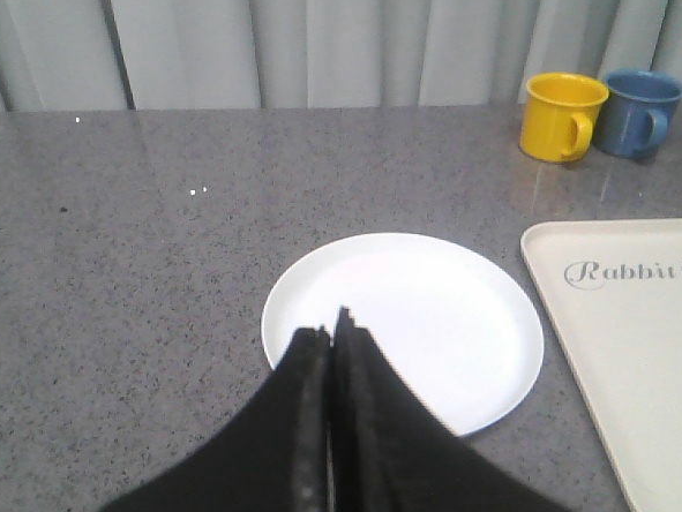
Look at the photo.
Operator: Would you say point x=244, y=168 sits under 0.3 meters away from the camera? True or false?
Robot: false
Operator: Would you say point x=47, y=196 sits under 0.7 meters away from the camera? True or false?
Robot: true
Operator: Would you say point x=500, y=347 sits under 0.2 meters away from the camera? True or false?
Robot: false
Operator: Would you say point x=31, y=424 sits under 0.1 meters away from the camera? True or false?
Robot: false
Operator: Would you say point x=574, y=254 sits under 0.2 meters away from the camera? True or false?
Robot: false
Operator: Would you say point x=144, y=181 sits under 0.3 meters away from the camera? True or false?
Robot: false
